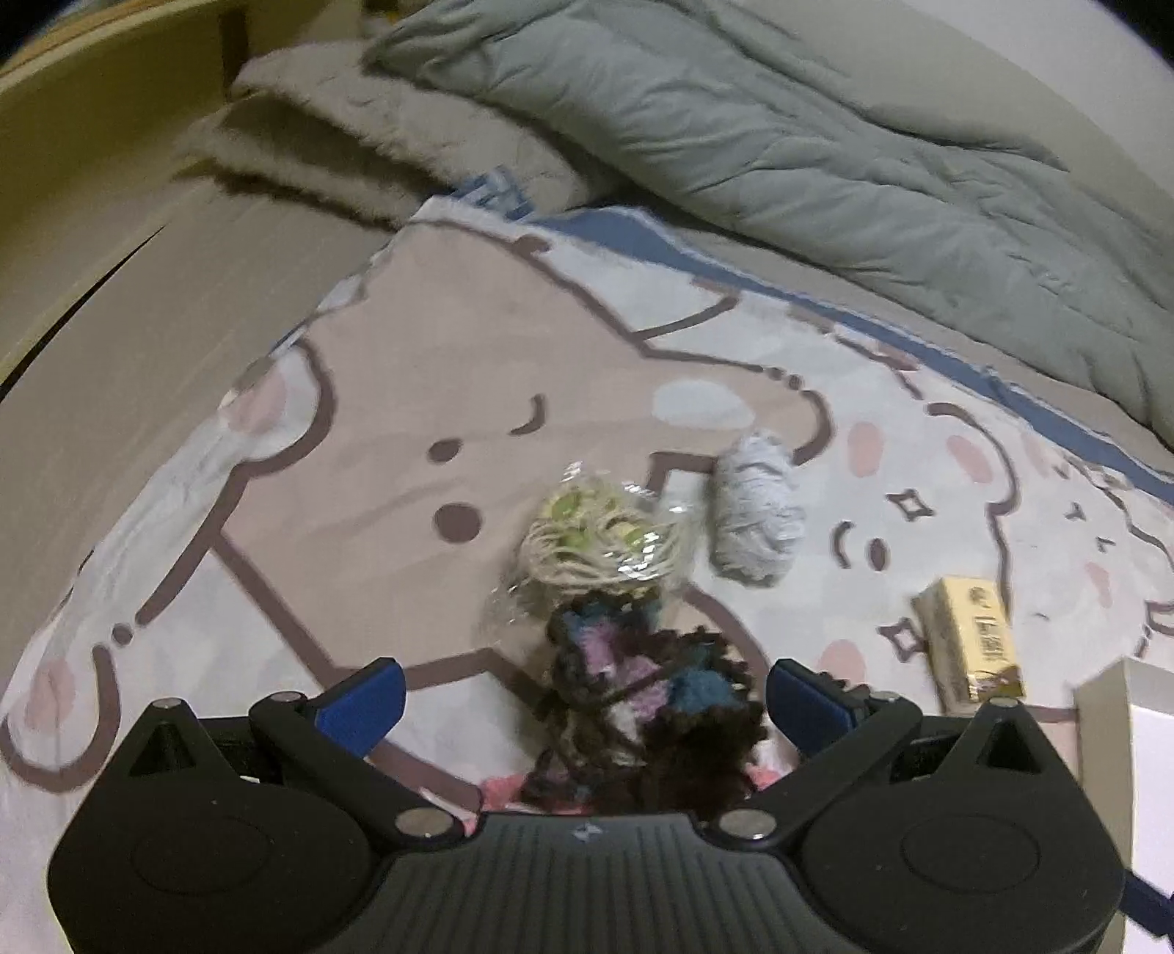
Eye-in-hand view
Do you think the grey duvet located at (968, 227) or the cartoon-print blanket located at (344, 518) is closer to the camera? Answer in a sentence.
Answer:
Of the grey duvet located at (968, 227) and the cartoon-print blanket located at (344, 518), the shallower in depth is the cartoon-print blanket.
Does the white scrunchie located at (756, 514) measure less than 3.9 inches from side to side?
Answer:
yes
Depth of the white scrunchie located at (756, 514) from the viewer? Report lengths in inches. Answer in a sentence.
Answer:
Seen from the camera, the white scrunchie located at (756, 514) lies at a depth of 10.3 inches.
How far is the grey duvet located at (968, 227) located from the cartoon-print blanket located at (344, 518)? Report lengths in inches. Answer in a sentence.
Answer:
The vector from the grey duvet located at (968, 227) to the cartoon-print blanket located at (344, 518) has a length of 28.3 inches.
